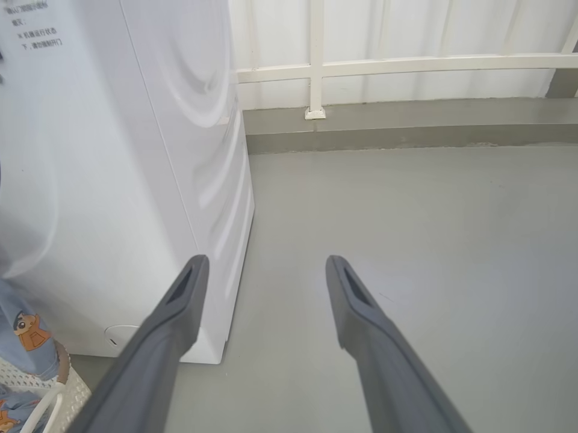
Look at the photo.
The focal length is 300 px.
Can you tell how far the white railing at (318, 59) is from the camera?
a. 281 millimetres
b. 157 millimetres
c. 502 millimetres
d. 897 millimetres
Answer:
d. 897 millimetres
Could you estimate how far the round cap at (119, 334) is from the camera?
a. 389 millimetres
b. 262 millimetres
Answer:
a. 389 millimetres
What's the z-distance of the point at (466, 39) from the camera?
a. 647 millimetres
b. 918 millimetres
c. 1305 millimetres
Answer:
b. 918 millimetres
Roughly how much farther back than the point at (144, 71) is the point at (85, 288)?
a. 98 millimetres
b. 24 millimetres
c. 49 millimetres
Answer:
a. 98 millimetres
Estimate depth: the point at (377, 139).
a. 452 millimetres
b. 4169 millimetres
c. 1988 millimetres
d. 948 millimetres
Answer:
d. 948 millimetres
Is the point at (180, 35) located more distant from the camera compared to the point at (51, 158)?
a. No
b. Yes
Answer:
b. Yes
